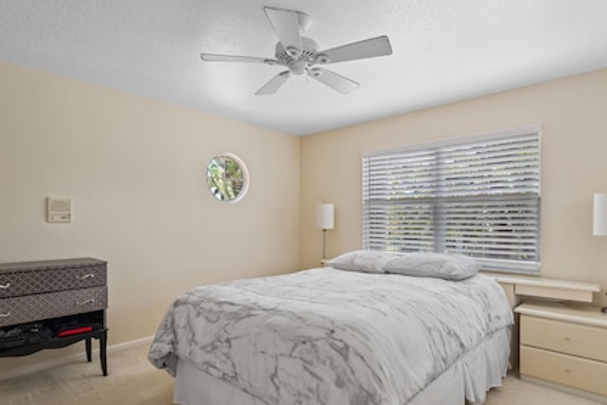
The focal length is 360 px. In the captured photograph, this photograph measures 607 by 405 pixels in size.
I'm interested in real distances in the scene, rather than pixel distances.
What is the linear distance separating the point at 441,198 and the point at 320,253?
6.21 ft

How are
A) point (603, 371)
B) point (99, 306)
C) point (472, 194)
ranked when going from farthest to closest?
point (472, 194) > point (99, 306) > point (603, 371)

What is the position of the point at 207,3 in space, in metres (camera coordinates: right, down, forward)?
(-0.56, -1.17, 2.22)

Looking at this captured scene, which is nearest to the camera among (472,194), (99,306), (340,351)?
(340,351)

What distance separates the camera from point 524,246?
3.35 metres

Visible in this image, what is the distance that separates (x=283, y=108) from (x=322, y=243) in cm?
197

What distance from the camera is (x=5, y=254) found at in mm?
3007

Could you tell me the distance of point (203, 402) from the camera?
2326 mm

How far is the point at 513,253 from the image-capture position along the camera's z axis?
3415 millimetres

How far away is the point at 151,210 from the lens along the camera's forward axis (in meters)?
3.90

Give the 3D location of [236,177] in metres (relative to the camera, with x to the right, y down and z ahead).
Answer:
(-0.87, -0.31, 4.78)

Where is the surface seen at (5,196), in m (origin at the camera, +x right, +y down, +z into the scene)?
(-2.44, -0.04, 3.03)

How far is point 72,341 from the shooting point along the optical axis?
2740 mm

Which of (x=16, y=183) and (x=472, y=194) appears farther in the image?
(x=472, y=194)

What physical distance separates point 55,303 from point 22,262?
22.7 inches

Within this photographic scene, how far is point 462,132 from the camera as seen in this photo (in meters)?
3.78

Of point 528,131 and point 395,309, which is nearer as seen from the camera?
point 395,309

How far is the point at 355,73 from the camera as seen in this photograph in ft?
10.4

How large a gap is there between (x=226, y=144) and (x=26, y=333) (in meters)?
2.74

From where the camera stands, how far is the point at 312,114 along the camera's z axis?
4348mm

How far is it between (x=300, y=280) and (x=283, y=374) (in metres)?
1.27

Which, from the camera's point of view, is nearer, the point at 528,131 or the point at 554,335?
the point at 554,335

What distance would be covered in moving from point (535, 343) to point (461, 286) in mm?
789
